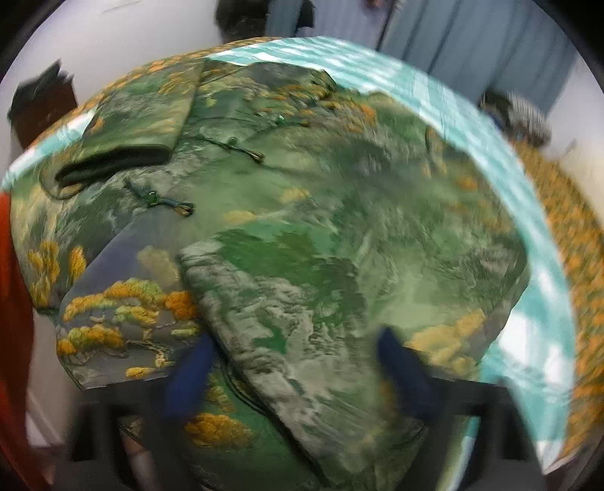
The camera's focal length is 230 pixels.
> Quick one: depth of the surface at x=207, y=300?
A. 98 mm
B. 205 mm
A
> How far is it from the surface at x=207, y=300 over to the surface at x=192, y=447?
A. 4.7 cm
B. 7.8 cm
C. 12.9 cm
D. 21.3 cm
B
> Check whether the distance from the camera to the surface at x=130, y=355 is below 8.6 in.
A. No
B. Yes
B
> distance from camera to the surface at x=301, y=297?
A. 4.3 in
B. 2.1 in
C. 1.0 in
A
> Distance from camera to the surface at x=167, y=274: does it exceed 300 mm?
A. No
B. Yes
A
